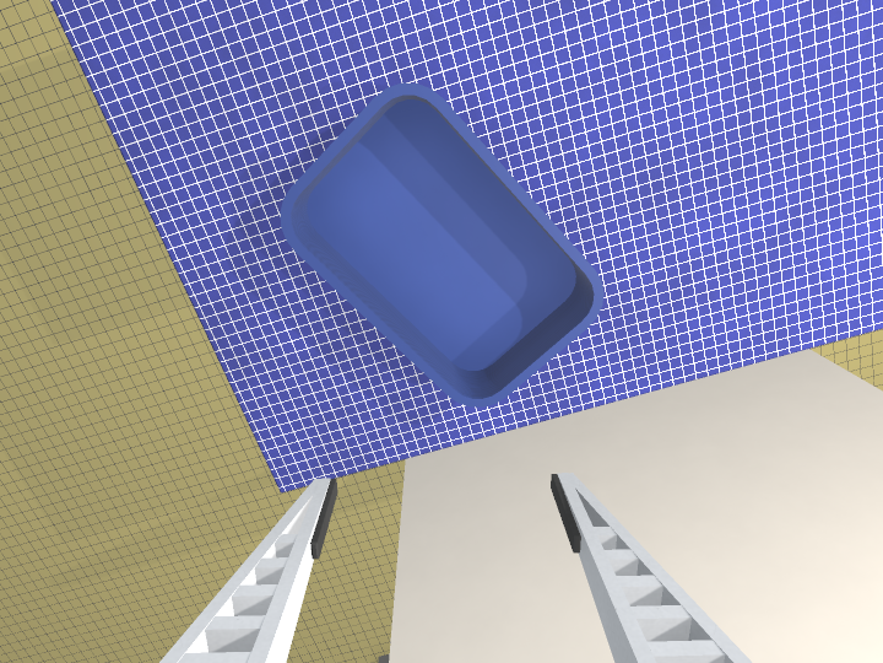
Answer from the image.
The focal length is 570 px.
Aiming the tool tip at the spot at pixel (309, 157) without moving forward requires 3.8 in left and 2.9 in up.
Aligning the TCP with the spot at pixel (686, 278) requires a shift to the right.
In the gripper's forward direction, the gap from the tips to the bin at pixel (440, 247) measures 13.2 in.
